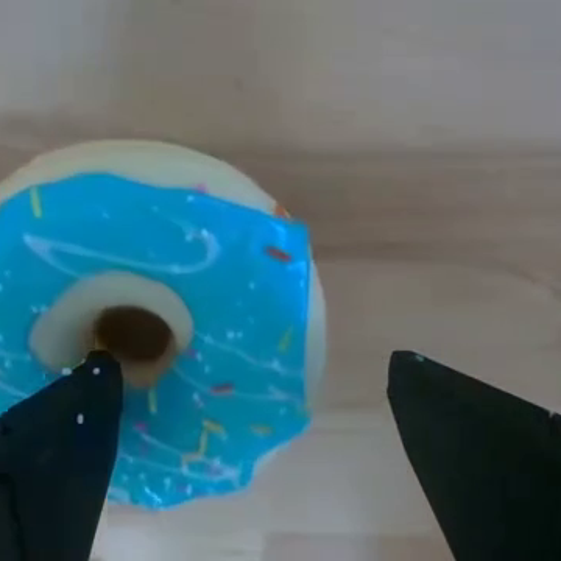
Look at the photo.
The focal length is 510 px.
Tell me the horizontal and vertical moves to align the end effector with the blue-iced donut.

1.3 in left and 1.3 in up

